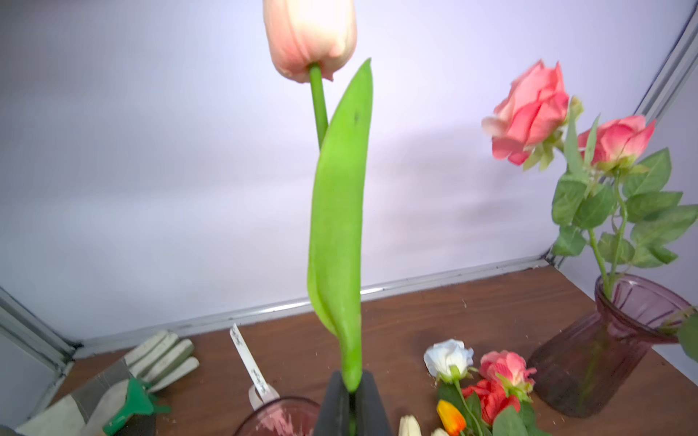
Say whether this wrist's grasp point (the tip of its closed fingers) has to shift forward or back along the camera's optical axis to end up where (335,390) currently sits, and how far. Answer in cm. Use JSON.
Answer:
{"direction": "back", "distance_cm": 2.0}

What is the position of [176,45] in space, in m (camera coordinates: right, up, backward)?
(-0.199, 0.205, -0.282)

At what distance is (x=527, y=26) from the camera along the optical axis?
0.348 meters

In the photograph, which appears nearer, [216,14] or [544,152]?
[544,152]

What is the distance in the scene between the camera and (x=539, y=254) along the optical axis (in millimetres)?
659

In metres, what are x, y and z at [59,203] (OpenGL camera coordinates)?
(-0.418, 0.045, -0.353)

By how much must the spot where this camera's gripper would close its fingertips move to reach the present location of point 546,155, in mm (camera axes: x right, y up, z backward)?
(198, 126, -150)

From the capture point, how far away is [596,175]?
0.820 ft

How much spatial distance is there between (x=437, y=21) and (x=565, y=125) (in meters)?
0.211

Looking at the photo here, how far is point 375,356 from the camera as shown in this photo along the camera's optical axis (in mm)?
475

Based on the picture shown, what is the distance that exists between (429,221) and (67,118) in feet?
1.869

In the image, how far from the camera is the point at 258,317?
546 millimetres

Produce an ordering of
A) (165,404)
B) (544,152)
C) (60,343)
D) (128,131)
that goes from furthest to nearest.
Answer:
1. (60,343)
2. (165,404)
3. (128,131)
4. (544,152)

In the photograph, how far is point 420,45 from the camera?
33.3cm

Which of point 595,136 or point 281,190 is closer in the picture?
point 595,136

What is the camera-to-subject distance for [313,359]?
472 mm

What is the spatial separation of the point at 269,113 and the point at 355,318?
0.339 m

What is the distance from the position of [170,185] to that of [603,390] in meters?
0.692

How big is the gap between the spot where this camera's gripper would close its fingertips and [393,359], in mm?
422

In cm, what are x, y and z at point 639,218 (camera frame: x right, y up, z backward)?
(35.1, 2.1, -29.6)

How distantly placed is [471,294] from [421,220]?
23.1 cm

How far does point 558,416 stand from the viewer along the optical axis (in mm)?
398

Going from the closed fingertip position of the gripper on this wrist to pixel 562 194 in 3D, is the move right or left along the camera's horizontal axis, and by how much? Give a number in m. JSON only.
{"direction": "right", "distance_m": 0.216}

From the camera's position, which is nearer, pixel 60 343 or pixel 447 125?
pixel 447 125

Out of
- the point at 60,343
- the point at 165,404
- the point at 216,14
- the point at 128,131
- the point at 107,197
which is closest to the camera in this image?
the point at 216,14

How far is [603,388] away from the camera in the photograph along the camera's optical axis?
0.346 meters

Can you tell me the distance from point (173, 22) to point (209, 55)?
0.040 metres
